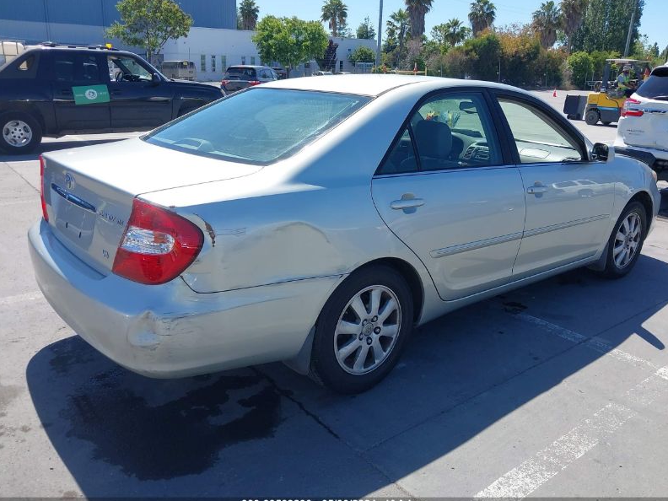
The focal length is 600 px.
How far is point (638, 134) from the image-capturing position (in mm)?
8248

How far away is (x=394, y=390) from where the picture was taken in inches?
133

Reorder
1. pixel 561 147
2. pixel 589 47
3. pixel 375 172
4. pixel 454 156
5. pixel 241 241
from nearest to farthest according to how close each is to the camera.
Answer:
pixel 241 241, pixel 375 172, pixel 454 156, pixel 561 147, pixel 589 47

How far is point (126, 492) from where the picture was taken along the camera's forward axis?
252cm

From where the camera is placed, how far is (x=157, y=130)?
392cm

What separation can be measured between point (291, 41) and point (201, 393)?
49.9m

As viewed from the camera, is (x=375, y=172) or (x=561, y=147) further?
(x=561, y=147)

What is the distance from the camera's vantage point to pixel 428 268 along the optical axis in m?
3.41

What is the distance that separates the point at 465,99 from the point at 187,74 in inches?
1496

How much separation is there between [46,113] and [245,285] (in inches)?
365

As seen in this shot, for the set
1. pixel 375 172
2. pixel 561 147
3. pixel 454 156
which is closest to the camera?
pixel 375 172

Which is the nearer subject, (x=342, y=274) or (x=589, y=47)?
(x=342, y=274)

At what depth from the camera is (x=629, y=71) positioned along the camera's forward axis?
71.9 ft

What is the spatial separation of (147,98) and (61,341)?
8.44 metres

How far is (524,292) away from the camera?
4.93 m

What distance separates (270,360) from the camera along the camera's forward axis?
9.67 ft

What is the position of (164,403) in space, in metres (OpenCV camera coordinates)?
(-0.89, 0.80, 3.18)

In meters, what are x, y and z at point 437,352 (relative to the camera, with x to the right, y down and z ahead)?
(0.66, 0.65, 3.87)

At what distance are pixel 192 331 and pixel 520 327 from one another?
8.45 ft

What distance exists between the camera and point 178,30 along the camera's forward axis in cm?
4393

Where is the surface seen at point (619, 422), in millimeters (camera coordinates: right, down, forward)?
(1497, 900, 3157)

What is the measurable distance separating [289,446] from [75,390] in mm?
1262
